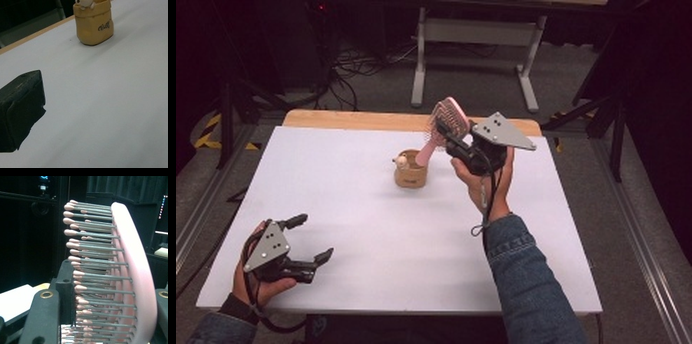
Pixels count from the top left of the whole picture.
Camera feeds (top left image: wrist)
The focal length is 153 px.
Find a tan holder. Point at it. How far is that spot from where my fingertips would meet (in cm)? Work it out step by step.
Where the fingertips would meet: at (114, 86), depth ~ 11.2 cm
Tan holder: at (94, 24), depth ~ 29.9 cm
Ahead = object depth - fingertip depth = 29.9 - 11.2 = 18.7 cm
Right of the fingertips ~ -2.3 cm
Down from the fingertips ~ -12.0 cm
Distance = sqrt(ahead**2 + right**2 + down**2) = sqrt(18.7**2 + (-2.3)**2 + (-12.0)**2) = 22.3 cm
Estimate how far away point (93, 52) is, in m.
0.31
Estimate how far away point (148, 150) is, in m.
0.14
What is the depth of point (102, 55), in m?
0.29
